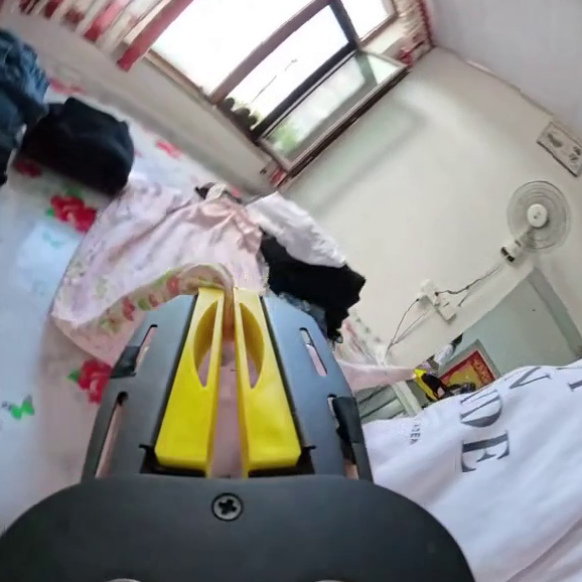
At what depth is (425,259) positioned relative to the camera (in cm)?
247.6

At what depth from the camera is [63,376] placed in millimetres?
330

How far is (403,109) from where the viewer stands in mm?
2646

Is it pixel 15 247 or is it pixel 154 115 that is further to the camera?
pixel 154 115

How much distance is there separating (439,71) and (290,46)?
5.681 ft

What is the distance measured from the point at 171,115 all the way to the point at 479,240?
9.401 ft

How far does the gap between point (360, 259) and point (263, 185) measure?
1336 millimetres

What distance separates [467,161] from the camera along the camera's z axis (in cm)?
236.0

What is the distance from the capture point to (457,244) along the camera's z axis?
236.8 centimetres

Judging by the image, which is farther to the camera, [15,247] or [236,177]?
[236,177]

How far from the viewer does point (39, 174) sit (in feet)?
1.75

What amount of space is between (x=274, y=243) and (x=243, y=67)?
2.02m

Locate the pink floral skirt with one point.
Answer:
[160, 249]

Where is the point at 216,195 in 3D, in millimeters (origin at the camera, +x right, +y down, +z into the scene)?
(-403, -538, 1499)

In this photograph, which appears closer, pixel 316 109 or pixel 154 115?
pixel 154 115

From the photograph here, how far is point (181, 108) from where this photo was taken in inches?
76.09

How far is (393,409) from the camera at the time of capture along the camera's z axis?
2.26 metres

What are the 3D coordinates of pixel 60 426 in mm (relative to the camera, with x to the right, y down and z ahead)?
(-308, 194, 278)
